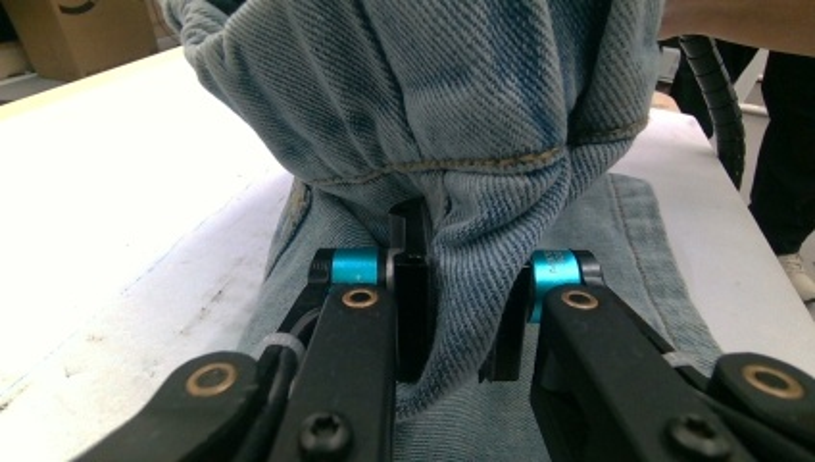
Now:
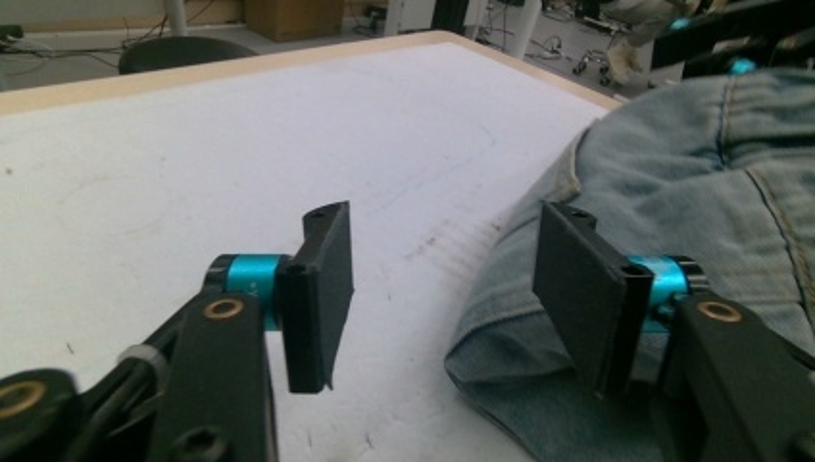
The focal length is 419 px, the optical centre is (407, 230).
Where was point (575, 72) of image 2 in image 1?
hidden
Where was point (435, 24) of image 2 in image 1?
hidden
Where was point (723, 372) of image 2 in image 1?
on the gripper
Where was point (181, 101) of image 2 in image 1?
out of view
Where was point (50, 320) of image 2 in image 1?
out of view
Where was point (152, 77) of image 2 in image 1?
out of view
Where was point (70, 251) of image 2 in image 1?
out of view
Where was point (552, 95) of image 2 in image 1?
hidden
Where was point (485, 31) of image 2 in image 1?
hidden
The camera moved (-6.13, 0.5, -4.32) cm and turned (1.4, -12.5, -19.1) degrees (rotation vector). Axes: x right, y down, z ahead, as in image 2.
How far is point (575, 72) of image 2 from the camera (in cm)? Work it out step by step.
Same point in image 1: hidden, so can't triangulate
Estimated depth ≈ 285.6 cm
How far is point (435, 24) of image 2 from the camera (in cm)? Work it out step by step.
Same point in image 1: hidden, so can't triangulate
Estimated depth ≈ 136.9 cm
